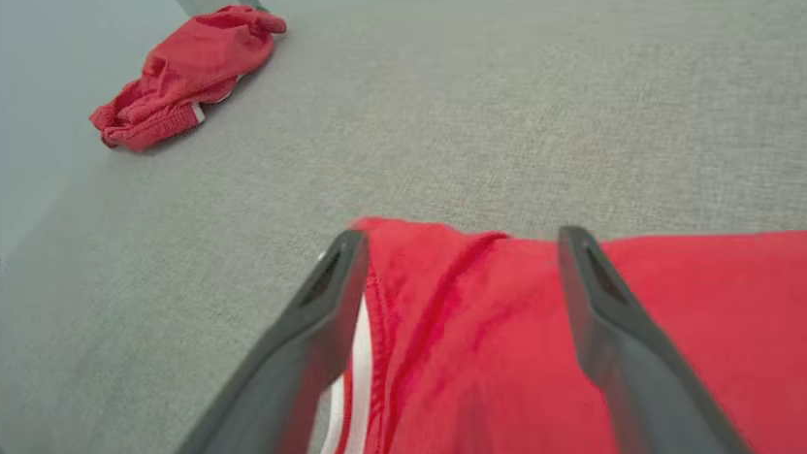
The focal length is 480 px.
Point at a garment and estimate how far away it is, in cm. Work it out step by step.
Location: (217, 48)
Opposite edges: (112, 146), (256, 9)
Size in the image = √((256 − 112)² + (146 − 9)²) = 199 px
Physical size ≈ 19.0 cm
Distance = focal length × physical size / size in the image = 480 × 19.0 / 199 = 45.8 cm
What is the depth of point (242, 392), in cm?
6.7
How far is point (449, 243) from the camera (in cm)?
19.9
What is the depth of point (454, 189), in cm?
26.2
